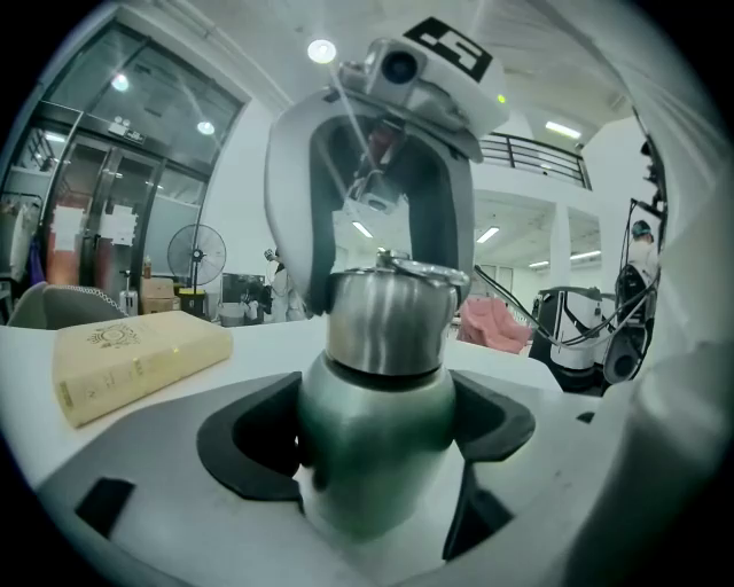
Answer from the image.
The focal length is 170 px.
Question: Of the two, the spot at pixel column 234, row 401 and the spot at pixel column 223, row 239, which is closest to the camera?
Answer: the spot at pixel column 234, row 401

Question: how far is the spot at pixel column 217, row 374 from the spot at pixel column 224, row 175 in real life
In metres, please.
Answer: 3.8 m

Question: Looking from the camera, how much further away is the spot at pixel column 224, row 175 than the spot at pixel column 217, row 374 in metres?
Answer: 2.0 m

